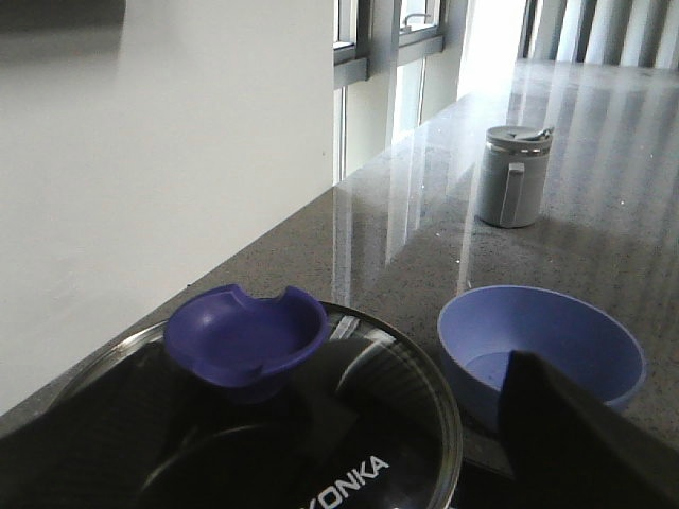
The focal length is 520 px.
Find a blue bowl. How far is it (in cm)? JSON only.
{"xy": [489, 322], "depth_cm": 46.2}
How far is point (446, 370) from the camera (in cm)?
39.6
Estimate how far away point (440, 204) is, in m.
0.786
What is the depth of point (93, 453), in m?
0.084
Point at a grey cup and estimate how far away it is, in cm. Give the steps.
Position in the image: (517, 151)
Edge pixels: (504, 227), (520, 126)
Span in the image = √((520 − 504)² + (227 − 126)²) = 102 px
Actual span ≈ 13.9 cm
Distance from the camera = focal length × actual span / span in the image = 520 × 13.9 / 102 = 70.9 cm
